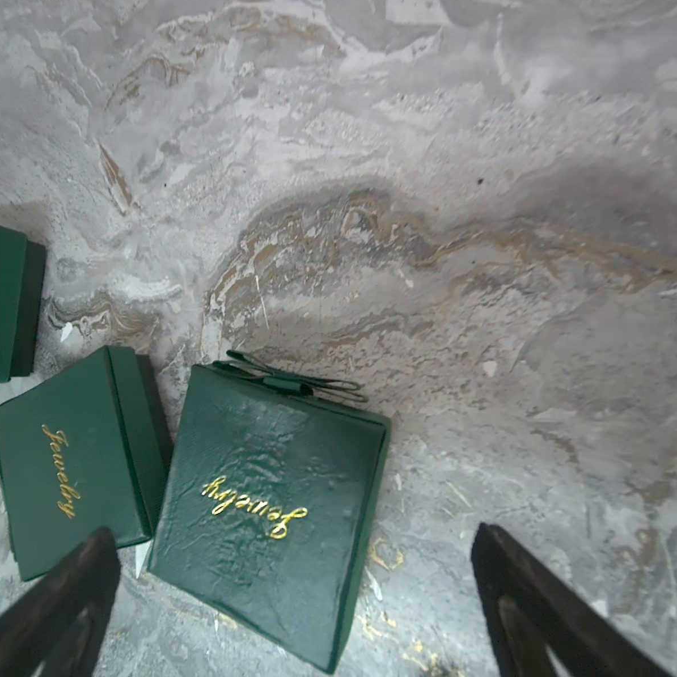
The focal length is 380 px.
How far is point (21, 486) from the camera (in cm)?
19.4
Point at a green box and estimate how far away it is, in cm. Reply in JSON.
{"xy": [83, 444], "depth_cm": 18.3}
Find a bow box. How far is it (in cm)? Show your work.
Position in the image: (261, 541)
Edge pixels: (167, 486), (369, 532)
Apparent size = √((369 − 167)² + (532 − 486)²) = 207 px
Actual size ≈ 8.6 cm
Depth = focal length × actual size ÷ apparent size = 380 × 8.6 ÷ 207 = 15.8 cm
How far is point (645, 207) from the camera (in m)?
0.146
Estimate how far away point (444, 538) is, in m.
0.159
